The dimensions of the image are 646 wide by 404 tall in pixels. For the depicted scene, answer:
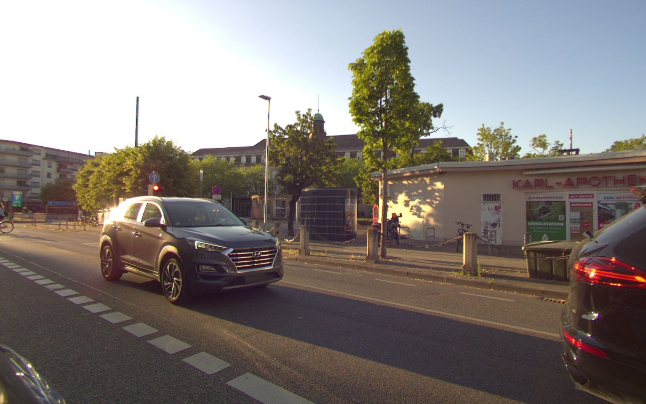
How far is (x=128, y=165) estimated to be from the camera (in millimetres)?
27728

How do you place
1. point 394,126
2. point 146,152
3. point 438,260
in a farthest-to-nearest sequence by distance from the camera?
point 146,152
point 438,260
point 394,126

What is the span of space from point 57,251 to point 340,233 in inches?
455

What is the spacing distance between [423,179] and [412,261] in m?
9.58

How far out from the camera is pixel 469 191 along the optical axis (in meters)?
18.1

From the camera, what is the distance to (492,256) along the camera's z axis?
12.7 m

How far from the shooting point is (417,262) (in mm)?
10840

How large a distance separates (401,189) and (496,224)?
222 inches

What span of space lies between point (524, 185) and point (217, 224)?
15.6m

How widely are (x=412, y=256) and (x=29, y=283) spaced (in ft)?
33.9

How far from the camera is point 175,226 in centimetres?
574

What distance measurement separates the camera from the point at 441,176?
61.2 ft

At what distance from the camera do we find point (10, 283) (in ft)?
22.6

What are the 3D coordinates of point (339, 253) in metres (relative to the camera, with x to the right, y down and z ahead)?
(0.60, 1.84, 13.15)

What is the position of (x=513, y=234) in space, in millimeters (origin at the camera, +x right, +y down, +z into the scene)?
(9036, 1498, 17185)

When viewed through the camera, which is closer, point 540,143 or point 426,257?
point 426,257

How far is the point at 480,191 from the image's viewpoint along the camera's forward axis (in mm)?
17890

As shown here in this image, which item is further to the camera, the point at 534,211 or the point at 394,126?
the point at 534,211

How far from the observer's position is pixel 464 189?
18.2m

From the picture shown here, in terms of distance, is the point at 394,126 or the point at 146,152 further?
the point at 146,152

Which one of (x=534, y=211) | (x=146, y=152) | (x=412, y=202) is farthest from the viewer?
(x=146, y=152)

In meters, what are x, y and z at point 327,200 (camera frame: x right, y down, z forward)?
(0.22, -0.06, 18.10)

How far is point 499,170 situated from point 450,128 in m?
9.20
